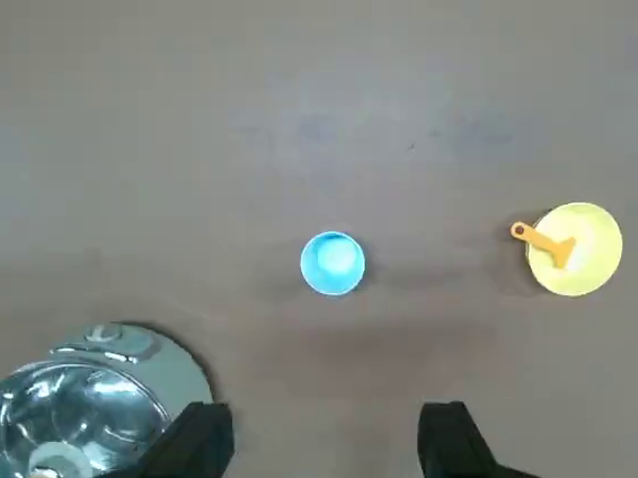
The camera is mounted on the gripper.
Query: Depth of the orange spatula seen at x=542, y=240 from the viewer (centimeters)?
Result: around 55.6 cm
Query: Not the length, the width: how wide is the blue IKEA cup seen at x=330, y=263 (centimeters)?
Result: around 8.2 cm
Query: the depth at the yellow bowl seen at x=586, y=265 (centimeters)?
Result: around 58.8 cm
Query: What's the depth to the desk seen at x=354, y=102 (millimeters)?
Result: around 561 mm
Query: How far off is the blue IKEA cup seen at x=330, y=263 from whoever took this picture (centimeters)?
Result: around 59.1 cm
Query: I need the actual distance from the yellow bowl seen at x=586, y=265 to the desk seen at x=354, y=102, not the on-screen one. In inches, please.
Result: around 14.9 in
